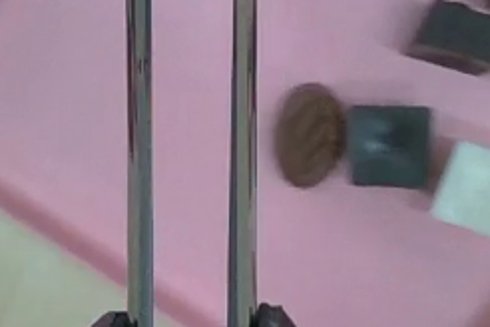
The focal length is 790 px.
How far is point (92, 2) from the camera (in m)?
0.28
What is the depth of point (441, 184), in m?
0.26
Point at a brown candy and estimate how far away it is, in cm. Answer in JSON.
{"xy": [309, 140], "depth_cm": 26.1}
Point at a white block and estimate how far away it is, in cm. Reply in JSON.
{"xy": [487, 184], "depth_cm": 25.3}
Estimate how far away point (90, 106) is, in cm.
28.3
